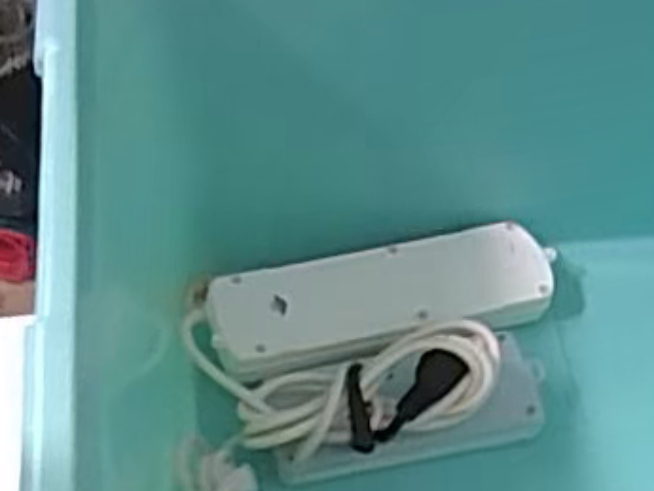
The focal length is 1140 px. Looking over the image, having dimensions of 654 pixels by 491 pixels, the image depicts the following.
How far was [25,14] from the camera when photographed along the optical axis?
5.784ft

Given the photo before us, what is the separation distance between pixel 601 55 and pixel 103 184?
34.3 centimetres

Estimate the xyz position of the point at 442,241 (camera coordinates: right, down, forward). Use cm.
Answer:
(8.2, -0.2, 83.7)

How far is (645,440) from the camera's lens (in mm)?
785

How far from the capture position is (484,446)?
76.3 centimetres

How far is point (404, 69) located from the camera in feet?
2.500

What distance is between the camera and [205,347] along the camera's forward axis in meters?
0.767

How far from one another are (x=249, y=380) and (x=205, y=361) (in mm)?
33

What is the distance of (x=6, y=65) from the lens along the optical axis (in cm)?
178.9

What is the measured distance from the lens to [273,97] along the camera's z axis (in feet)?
2.469

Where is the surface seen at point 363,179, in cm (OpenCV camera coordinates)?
(2.4, -4.7, 81.9)

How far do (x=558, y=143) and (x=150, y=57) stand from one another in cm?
29.5

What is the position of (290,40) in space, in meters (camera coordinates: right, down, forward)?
(-0.024, -0.128, 0.721)

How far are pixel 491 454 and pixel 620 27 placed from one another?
0.288 m

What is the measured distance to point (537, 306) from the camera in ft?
2.684

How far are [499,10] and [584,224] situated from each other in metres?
0.211

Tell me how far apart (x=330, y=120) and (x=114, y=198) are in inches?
6.27

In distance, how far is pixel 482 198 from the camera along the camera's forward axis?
33.37 inches
